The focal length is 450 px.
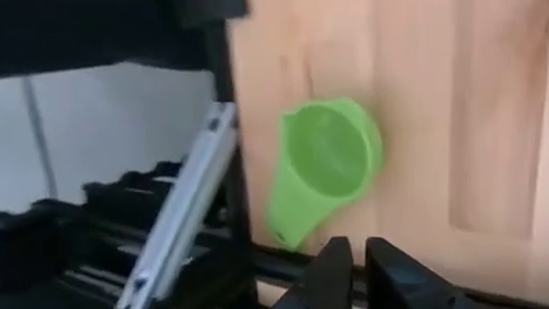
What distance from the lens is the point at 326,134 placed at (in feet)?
0.85

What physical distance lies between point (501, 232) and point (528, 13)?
0.377ft

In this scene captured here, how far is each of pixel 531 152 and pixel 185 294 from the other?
0.22m

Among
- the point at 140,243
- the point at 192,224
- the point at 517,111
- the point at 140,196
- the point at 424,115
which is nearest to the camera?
the point at 517,111

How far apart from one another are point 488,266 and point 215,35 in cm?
23.1

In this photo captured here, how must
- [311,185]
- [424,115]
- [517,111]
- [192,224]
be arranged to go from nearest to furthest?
[517,111]
[424,115]
[311,185]
[192,224]

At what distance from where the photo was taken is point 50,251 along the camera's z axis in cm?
47.1

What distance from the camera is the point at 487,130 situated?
22.6cm

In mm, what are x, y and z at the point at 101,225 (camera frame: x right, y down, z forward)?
(-162, 68, 436)

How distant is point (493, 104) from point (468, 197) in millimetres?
54

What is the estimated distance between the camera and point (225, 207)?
13.64 inches

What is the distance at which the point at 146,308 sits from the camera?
27.0 cm

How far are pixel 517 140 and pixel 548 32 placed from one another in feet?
0.17

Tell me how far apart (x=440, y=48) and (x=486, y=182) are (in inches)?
3.01

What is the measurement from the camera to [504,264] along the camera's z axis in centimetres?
23.8

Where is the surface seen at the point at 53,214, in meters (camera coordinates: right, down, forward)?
(-0.219, 0.061, 0.465)

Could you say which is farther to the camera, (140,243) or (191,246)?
(140,243)

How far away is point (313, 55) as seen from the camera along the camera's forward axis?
27.7cm

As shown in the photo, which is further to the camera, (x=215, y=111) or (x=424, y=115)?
(x=215, y=111)

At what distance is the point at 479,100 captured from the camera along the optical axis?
0.23 m

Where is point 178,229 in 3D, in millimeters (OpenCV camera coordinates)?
(-60, 49, 291)

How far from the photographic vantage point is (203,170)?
0.30m

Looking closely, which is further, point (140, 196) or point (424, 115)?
point (140, 196)
